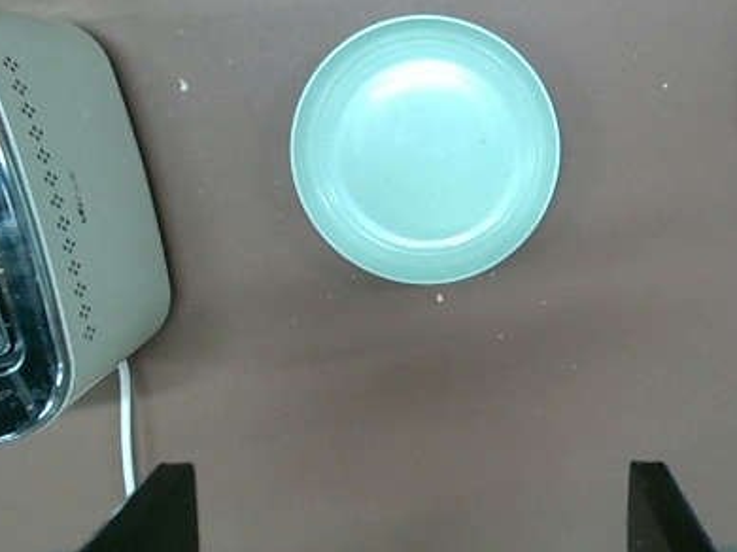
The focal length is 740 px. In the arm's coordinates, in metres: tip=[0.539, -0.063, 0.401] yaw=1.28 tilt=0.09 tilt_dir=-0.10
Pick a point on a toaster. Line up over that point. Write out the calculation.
Toaster: at (16, 97)
Spot straight below the gripper: (439, 191)
Error right in the image ≈ -0.229 m
Error up in the image ≈ 0.081 m
Image right, in the arm's axes = (cos(yaw), sin(yaw)) = (cos(1.28), sin(1.28)) = (0.287, 0.958)
Image up, in the arm's axes = (-sin(yaw), cos(yaw)) = (-0.958, 0.287)
Move = error right · image right + error up · image up = -0.229 · (0.287, 0.958) + 0.081 · (-0.958, 0.287) = (-0.143, -0.196) m
Target = tip + move = (0.539, -0.063) + (-0.143, -0.196) = (0.396, -0.259) m
Length of the move = √((-0.143)² + (-0.196)²) = 0.243 m
Lined up already (within 0.02 m)? 0.243 ≥ 0.02, so no
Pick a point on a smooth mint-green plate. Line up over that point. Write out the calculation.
Smooth mint-green plate: at (424, 127)
Spot straight below the gripper: (439, 191)
Error right in the image ≈ -0.010 m
Error up in the image ≈ 0.048 m
Image right, in the arm's axes = (cos(yaw), sin(yaw)) = (cos(1.28), sin(1.28)) = (0.287, 0.958)
Image up, in the arm's axes = (-sin(yaw), cos(yaw)) = (-0.958, 0.287)
Move = error right · image right + error up · image up = -0.010 · (0.287, 0.958) + 0.048 · (-0.958, 0.287) = (-0.049, 0.004) m
Target = tip + move = (0.539, -0.063) + (-0.049, 0.004) = (0.490, -0.059) m
Length of the move = √((-0.049)² + 0.004²) = 0.049 m
Lined up already (within 0.02 m)? 0.049 ≥ 0.02, so no
